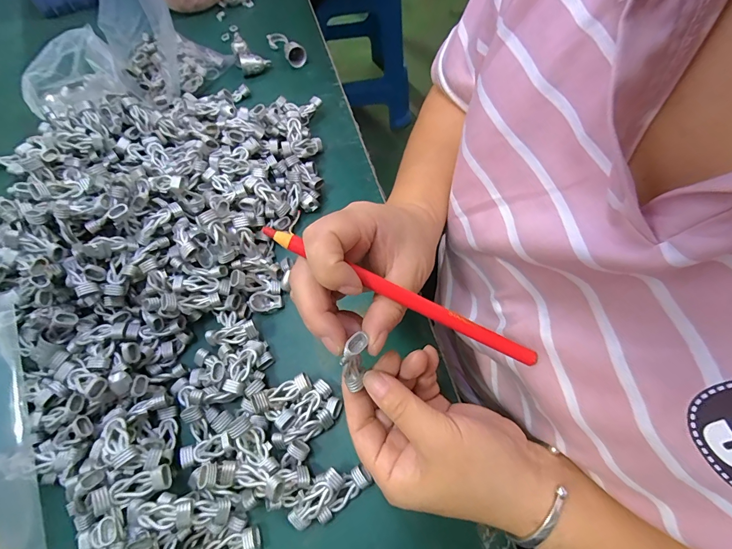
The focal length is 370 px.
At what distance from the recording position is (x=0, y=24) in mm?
532

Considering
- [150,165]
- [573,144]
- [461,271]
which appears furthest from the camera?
[150,165]

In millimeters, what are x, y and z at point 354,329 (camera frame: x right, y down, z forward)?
(-7, 32, 214)

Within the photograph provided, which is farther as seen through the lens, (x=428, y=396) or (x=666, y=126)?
(x=428, y=396)

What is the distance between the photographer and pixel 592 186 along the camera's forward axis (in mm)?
190

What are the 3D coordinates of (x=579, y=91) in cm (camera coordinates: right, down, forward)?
(10.5, -9.0, 18.2)

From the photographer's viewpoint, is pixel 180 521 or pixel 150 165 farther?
pixel 150 165

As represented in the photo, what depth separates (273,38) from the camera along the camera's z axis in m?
0.488

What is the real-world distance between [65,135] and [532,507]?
0.476m

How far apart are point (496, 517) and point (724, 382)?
122mm

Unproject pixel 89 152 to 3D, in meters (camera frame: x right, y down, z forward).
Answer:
(-0.272, -0.120, 0.362)

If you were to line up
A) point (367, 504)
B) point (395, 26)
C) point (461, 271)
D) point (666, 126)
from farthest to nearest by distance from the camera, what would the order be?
point (395, 26) > point (461, 271) > point (367, 504) > point (666, 126)

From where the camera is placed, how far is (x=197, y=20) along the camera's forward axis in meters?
0.521

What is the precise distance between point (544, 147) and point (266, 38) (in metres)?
0.439

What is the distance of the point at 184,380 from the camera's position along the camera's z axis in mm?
300

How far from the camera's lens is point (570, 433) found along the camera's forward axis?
194 millimetres

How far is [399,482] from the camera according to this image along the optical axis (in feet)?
0.670

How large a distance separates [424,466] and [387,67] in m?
1.253

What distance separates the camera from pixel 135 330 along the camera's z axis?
0.306 m

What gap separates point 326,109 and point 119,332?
1.053 feet

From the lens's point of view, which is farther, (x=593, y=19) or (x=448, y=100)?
(x=448, y=100)

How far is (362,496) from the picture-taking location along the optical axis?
0.868 feet

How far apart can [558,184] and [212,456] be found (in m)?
0.294
